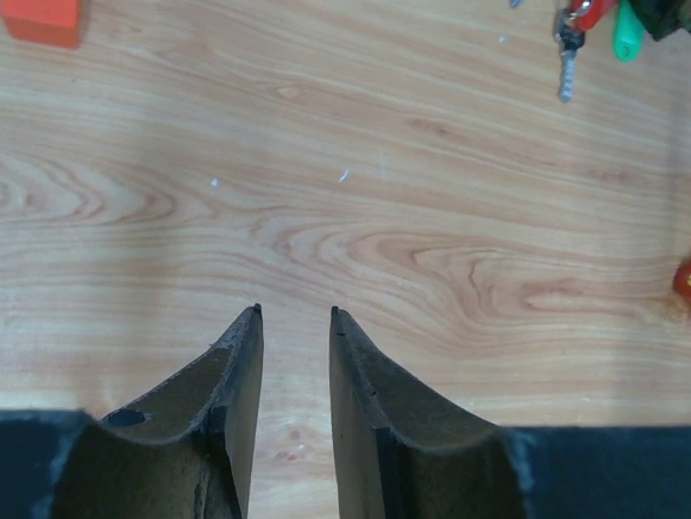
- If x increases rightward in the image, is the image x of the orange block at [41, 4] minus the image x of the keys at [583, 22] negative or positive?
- Negative
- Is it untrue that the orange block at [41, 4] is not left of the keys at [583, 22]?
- Yes
